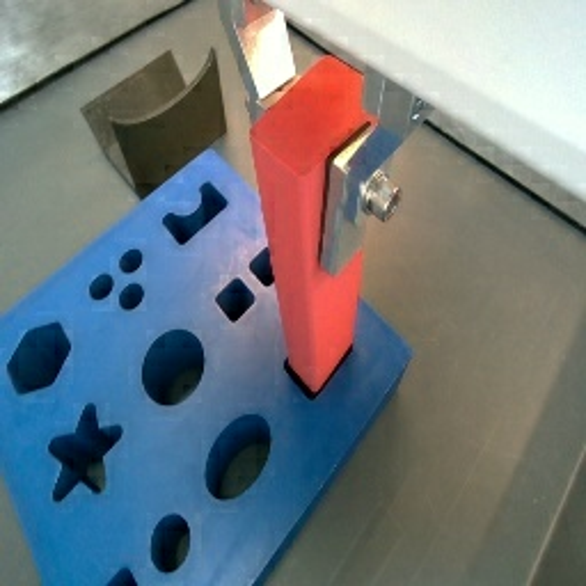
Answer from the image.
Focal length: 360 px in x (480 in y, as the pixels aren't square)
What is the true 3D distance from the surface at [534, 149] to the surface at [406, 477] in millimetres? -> 225 mm
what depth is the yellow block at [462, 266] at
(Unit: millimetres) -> no yellow block visible
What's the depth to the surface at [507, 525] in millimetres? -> 241 mm
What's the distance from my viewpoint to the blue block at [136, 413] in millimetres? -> 230 mm
